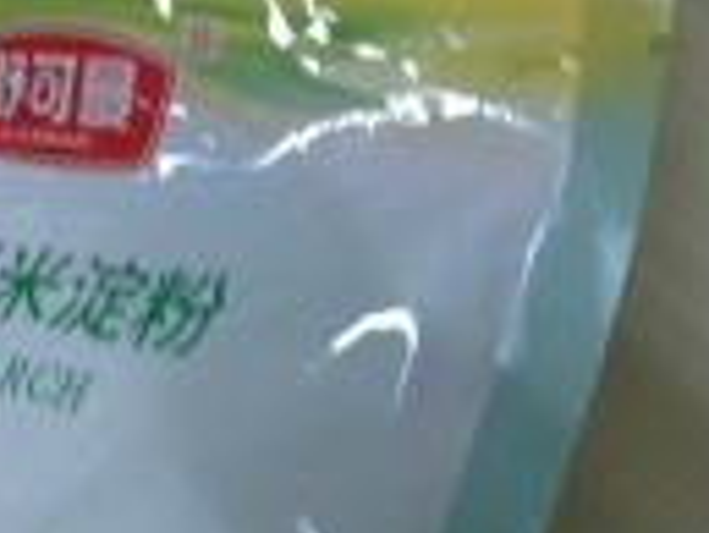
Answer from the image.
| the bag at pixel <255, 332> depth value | 13.7cm |
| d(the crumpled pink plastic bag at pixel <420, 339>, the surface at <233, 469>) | No crumpled pink plastic bag in this image |
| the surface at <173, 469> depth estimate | 13.6cm |
